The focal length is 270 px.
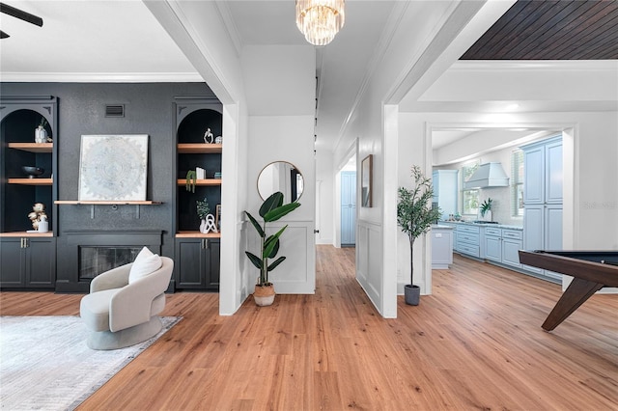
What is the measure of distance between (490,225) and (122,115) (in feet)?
23.9

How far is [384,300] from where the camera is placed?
299 centimetres

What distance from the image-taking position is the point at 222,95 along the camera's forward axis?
113 inches

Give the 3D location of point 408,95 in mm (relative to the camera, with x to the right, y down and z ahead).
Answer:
(1192, -1318, 3184)

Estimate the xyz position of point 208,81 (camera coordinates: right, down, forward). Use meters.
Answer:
(-0.95, -1.17, 2.51)

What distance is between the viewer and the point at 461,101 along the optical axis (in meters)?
3.53

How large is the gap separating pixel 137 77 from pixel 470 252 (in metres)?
7.60

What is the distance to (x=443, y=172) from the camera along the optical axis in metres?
7.90

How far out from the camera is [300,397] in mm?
1725

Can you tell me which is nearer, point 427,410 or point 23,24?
point 427,410

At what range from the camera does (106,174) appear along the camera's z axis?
381 centimetres

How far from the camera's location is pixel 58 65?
144 inches

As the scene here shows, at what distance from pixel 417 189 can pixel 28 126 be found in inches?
234

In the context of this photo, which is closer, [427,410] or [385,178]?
[427,410]

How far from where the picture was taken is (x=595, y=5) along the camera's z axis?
2.36 metres

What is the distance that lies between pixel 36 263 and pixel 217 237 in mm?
2623

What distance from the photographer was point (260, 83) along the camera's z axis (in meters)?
3.43

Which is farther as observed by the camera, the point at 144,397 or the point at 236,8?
the point at 236,8

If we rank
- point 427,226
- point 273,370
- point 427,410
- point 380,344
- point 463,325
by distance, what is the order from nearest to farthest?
point 427,410
point 273,370
point 380,344
point 463,325
point 427,226

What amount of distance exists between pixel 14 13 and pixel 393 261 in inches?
167

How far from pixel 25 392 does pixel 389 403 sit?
7.80 ft

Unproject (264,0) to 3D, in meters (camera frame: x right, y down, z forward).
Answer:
(-0.42, -1.90, 2.47)

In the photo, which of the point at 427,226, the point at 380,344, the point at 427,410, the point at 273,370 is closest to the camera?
the point at 427,410
